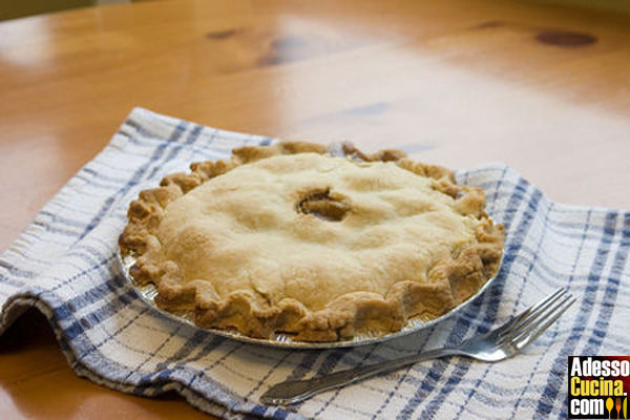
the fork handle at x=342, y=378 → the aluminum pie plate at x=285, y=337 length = 4.0 cm
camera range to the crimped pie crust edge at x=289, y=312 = 74.8 cm
